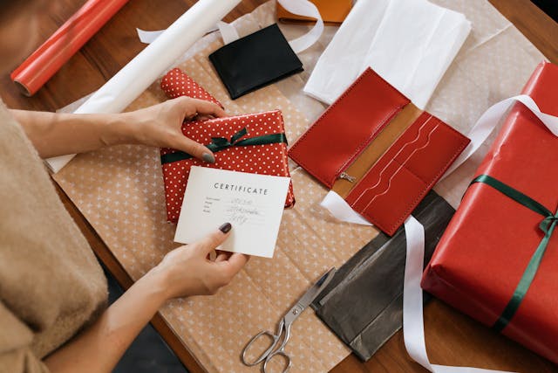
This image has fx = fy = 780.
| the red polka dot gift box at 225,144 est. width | 15.5 centimeters |
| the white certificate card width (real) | 12.0 centimeters |
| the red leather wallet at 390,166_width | 18.1 centimeters |
